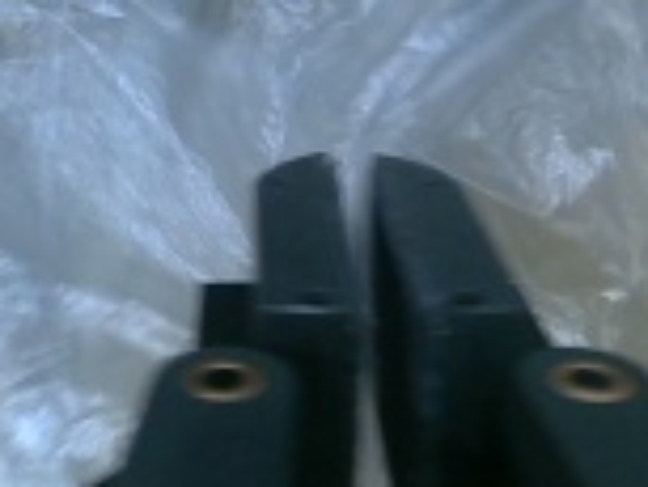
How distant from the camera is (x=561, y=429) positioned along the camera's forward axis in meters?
0.07

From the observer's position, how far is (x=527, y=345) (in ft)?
0.25

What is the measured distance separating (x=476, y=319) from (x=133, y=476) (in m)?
0.03

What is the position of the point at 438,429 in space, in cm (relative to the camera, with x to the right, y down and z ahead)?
(0.9, 1.5, 7.7)

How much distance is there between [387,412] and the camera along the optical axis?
0.281 feet

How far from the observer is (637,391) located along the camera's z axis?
6.9 cm

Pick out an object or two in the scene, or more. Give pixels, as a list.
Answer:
- clear plastic liner (391, 48)

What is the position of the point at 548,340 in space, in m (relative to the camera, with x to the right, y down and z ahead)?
(0.018, 0.008, 0.078)

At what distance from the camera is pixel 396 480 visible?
0.272 ft

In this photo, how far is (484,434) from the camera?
0.08m

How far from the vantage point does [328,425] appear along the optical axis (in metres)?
0.08

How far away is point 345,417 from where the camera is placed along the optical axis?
3.06 inches
